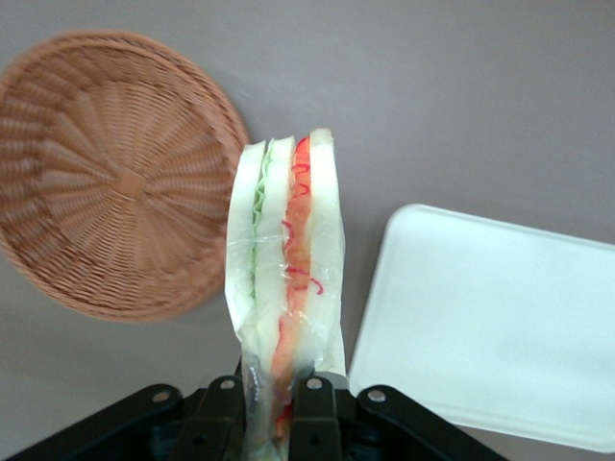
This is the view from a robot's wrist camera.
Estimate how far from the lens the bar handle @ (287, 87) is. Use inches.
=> Not visible.
Please determine how far apart the surface at (411, 182) and the surface at (442, 317) are. Use inches.
=> About 6.7 inches.
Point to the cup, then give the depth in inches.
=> Can't see any cup.
Does this frame include the tray?
=> Yes.
Depth estimate for the sandwich @ (287, 274), please. Use inches.
=> About 5.6 inches.
